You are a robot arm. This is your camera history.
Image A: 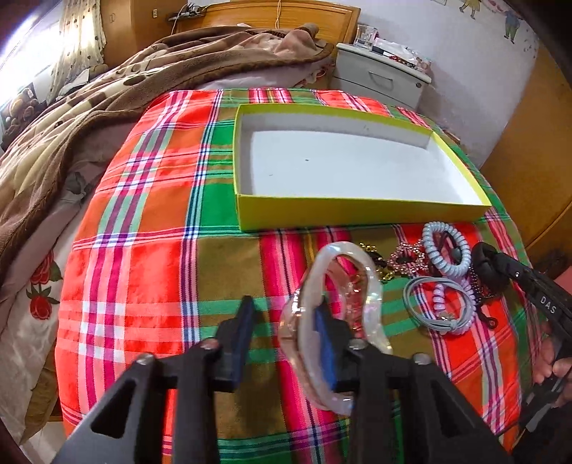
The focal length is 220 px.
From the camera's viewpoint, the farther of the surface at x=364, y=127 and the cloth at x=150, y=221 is the surface at x=364, y=127.
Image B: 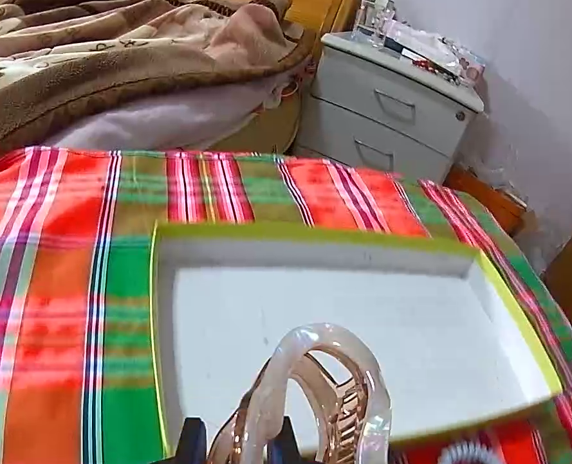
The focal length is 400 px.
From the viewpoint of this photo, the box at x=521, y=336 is 27.6 cm away.
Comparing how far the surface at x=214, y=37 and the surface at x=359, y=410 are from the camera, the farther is the surface at x=214, y=37.
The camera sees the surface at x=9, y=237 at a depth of 23.1 cm.
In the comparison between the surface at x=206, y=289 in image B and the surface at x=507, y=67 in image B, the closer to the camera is the surface at x=206, y=289 in image B.
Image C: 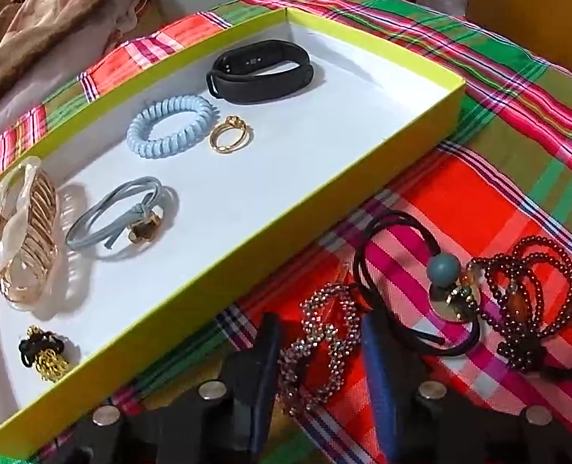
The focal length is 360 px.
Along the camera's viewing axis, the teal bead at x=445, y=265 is 12.0 cm out.
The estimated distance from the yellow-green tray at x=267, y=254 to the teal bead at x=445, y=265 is 6.5 cm.
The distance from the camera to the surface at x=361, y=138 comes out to 17.8 cm.
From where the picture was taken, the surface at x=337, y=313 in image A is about 13.0 cm away.
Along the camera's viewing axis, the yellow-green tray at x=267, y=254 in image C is 12.7 cm out.
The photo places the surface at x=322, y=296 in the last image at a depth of 13.2 cm.
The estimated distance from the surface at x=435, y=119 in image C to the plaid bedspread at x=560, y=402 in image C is 13.4 cm.
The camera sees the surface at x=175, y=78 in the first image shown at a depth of 34.8 cm.
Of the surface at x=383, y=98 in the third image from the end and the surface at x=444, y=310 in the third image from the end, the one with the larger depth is the surface at x=383, y=98 in the third image from the end.
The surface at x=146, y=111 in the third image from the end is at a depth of 26.5 cm.
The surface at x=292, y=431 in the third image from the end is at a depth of 8.9 cm.
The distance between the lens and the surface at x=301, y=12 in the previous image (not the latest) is 117.9 cm.
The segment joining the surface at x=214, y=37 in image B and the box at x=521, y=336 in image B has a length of 89.7 cm.
